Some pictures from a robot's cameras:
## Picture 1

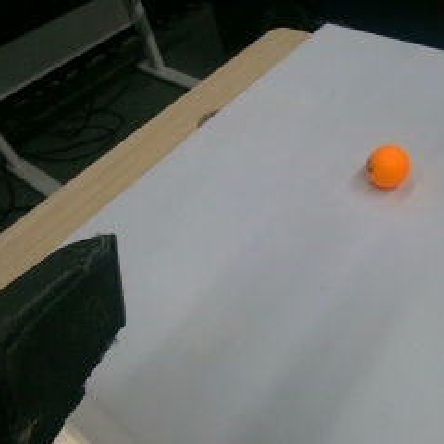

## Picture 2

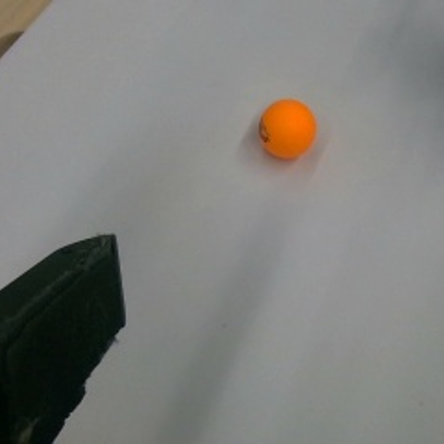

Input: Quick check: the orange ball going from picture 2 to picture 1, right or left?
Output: right
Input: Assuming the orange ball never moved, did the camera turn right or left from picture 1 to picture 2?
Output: right
